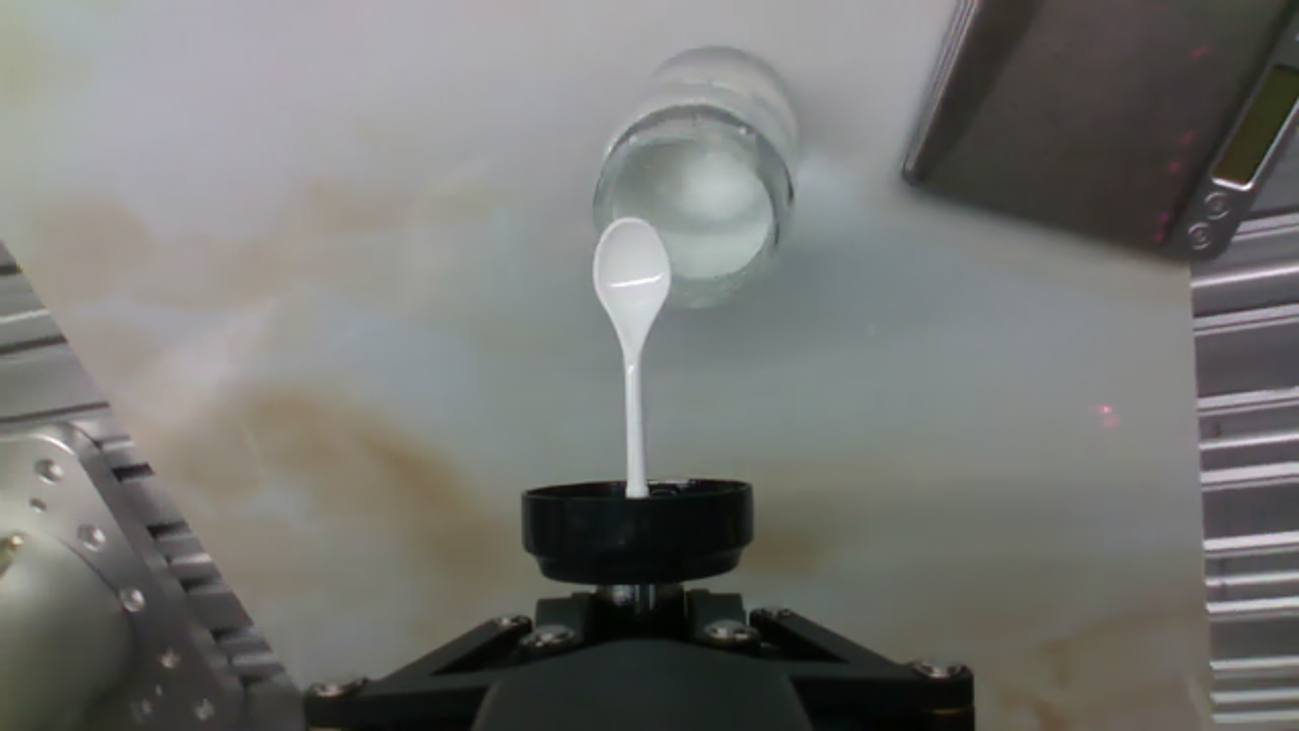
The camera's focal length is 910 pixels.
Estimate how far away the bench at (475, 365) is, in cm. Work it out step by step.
True size: about 51.8 cm
Edge pixels: (86, 365), (1192, 365)
Size in the image = 1192 - 86 = 1106 px
Depth = focal length * true size / size in the image = 910 * 51.8 / 1106 = 42.6 cm
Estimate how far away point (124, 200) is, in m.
0.416
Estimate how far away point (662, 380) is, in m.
0.423
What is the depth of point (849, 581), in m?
0.466
